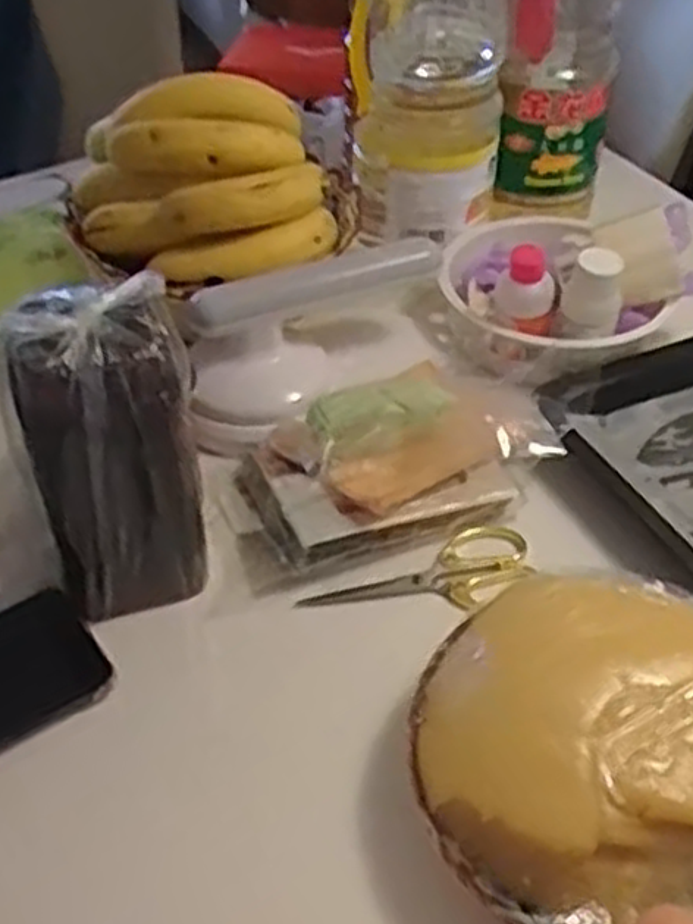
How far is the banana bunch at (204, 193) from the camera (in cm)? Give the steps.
Edge pixels: (71, 204), (332, 204)
Real size ≈ 17.5 cm
Size in the image = 332 - 71 = 261 px
Focal length ≈ 1020 px
Distance = focal length × real size / size in the image = 1020 × 17.5 / 261 = 68.4 cm
